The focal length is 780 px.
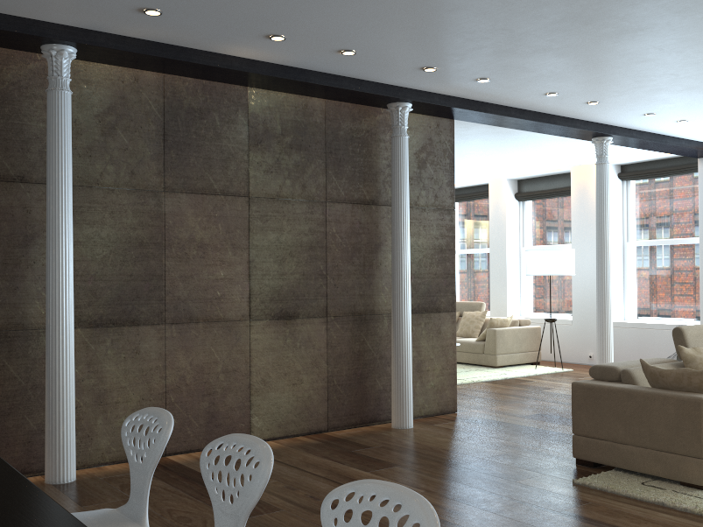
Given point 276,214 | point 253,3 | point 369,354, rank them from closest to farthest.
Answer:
point 253,3 → point 276,214 → point 369,354

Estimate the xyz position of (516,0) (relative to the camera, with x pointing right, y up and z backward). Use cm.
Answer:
(100, 158, -466)

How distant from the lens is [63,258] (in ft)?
17.0

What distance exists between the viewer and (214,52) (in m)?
5.72

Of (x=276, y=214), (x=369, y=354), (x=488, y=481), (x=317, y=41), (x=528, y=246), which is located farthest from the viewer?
(x=528, y=246)

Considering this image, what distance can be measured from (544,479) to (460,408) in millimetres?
2828

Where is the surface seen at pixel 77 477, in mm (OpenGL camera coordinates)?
(-1857, -1452, -5296)

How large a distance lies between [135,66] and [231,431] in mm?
2887

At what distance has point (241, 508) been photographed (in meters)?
2.31

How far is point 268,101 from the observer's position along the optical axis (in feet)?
21.2

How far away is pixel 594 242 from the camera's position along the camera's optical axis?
11544 millimetres

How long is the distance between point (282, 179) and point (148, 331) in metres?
1.69

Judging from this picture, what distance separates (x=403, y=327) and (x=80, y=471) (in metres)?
2.88

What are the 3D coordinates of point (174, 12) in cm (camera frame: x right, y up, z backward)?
(-110, 156, -487)

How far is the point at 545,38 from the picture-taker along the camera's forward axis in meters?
5.41

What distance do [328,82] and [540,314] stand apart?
7666 mm

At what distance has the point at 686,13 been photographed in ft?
16.1

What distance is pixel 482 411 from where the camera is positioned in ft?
25.2

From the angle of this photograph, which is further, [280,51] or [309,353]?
[309,353]

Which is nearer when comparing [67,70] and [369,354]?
[67,70]

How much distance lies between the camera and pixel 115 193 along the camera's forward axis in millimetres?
5706

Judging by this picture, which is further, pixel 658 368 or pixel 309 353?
pixel 309 353

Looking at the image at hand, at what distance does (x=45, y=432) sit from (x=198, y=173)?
219cm
